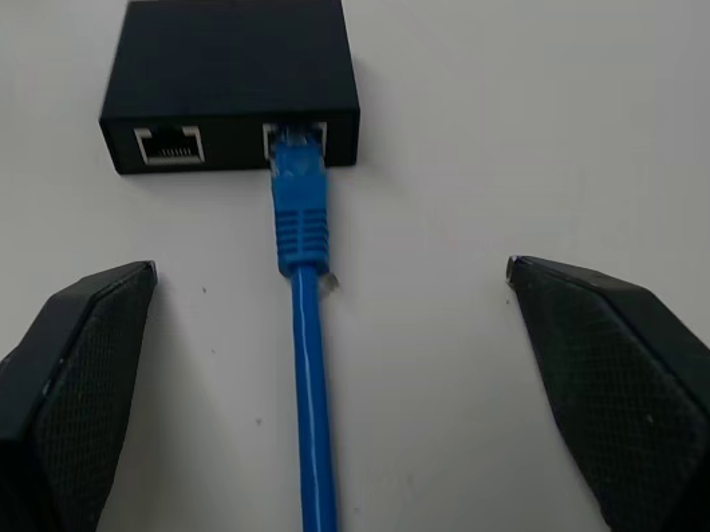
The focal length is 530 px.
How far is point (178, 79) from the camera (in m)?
0.112
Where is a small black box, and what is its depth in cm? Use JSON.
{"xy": [213, 71], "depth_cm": 11.4}
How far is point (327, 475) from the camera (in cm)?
7.9
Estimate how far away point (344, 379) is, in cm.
9.2
